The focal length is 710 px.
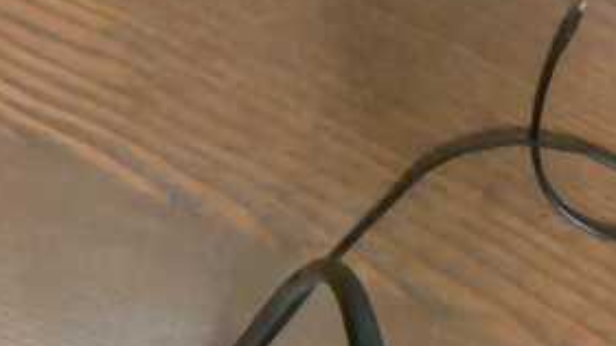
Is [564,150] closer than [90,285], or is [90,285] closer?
[90,285]

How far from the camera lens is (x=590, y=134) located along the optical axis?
394 millimetres

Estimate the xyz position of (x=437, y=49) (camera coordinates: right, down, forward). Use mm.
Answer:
(73, -69, 394)

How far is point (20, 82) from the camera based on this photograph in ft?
1.225

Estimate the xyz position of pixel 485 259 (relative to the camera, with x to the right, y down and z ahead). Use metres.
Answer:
(0.097, 0.047, 0.379)

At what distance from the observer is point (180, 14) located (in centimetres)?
38.5

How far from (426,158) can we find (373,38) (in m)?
0.072

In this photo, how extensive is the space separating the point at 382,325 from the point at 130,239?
13.5cm

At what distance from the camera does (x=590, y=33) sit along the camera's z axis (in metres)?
0.403

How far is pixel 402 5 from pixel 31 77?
0.646ft

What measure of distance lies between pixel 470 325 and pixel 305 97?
150 mm

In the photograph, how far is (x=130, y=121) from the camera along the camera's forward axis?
375 mm

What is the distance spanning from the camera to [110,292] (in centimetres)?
36.1

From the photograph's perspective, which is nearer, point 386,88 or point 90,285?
point 90,285

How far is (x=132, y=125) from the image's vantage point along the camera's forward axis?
1.228 feet

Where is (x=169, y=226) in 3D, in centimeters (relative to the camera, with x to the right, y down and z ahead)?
(-6.9, 2.7, 36.8)

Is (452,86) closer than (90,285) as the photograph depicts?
No

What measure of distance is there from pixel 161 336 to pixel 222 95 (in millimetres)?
126

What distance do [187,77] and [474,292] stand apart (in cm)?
19.0

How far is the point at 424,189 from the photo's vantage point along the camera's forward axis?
1.252 feet

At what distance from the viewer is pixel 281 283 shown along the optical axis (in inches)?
14.50
